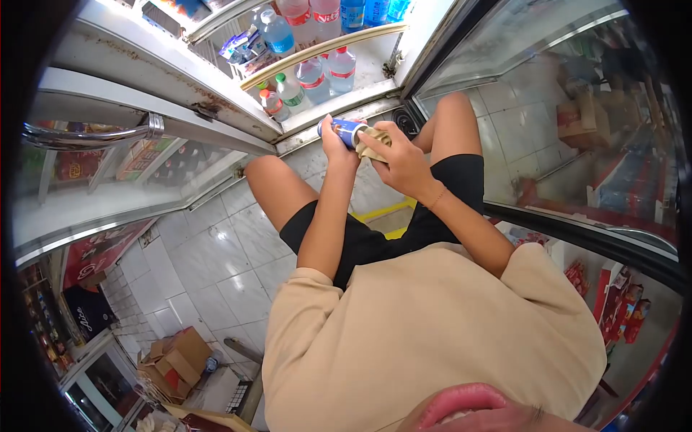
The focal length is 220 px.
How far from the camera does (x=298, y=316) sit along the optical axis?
0.303 meters

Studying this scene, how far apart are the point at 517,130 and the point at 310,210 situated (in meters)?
1.366

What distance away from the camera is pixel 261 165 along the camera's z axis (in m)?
0.447

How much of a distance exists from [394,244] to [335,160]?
229mm

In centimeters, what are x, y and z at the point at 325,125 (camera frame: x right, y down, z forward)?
(-5.9, -19.1, 42.5)

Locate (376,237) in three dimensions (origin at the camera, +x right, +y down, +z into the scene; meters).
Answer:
(0.049, 0.042, 0.512)

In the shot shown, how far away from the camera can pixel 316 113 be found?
2.574 feet

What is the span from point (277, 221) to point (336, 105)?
1.799 feet

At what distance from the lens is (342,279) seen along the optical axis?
432mm

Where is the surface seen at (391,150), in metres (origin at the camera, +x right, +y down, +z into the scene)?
(0.062, -0.115, 0.361)

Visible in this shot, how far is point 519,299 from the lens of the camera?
0.725ft

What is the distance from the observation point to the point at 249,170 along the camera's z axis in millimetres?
458

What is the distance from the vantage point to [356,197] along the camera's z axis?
1016 millimetres

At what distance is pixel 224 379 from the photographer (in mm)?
1213

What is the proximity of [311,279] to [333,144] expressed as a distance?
0.258m

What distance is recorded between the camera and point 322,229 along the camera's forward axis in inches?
15.95
